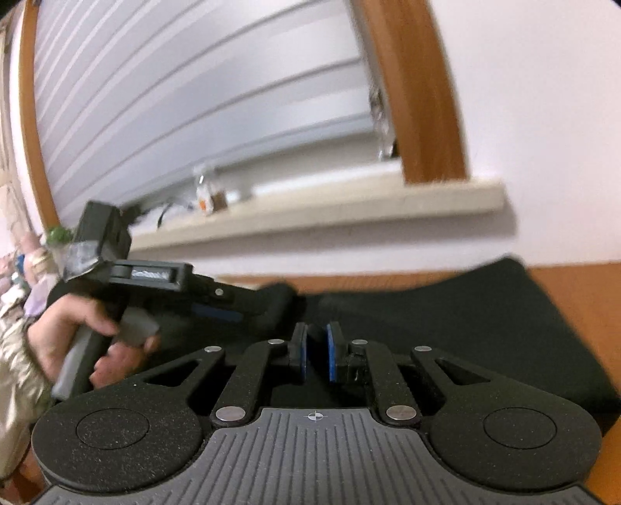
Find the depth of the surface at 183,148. 0.523m
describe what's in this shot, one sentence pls A black gripper faces a folded dark cloth on an orange-brown surface below a window with closed blinds, while a hand at the left holds another dark handheld device.
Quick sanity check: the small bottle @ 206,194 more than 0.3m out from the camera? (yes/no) yes
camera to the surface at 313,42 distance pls 0.365m
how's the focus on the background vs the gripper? Gripper sharp, background soft
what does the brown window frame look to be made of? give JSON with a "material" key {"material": "wood"}
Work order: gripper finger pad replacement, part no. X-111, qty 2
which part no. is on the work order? The part number is X-111.
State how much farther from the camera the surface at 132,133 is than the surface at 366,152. 0.106m
